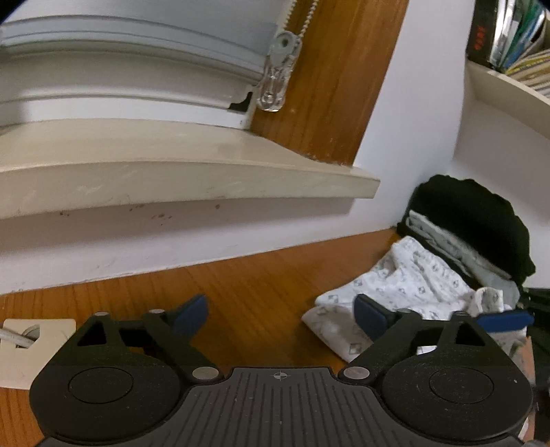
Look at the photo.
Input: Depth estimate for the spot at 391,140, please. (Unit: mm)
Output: 343 millimeters.
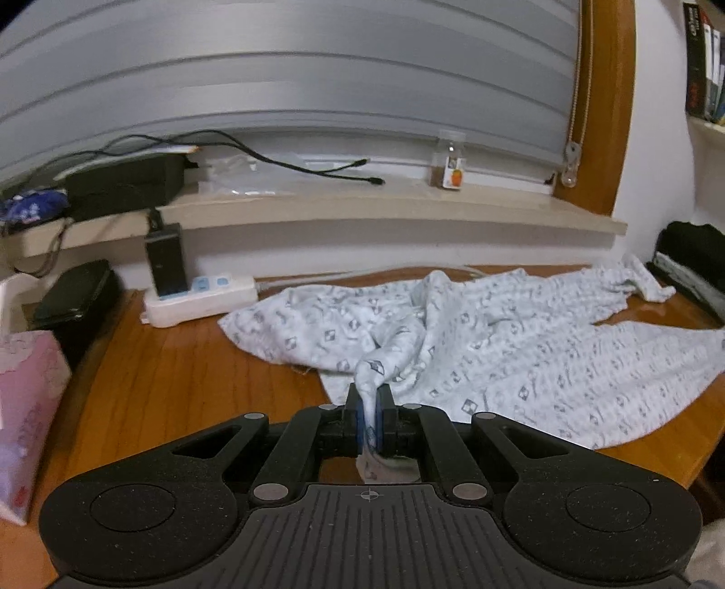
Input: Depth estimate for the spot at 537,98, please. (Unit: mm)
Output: 464 millimeters.
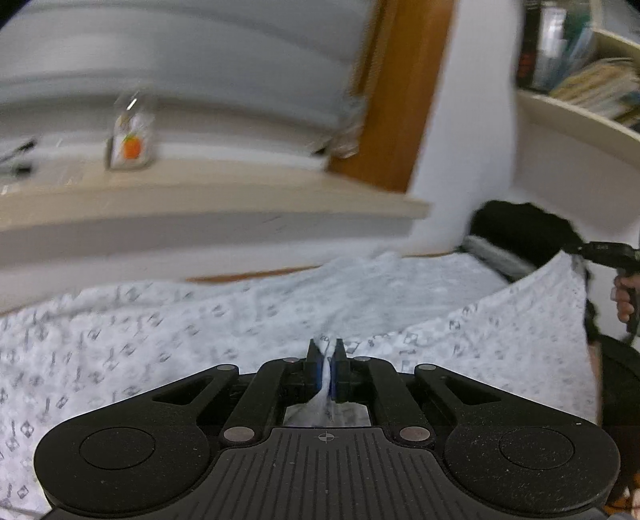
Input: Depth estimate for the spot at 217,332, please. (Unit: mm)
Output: 217 millimeters.
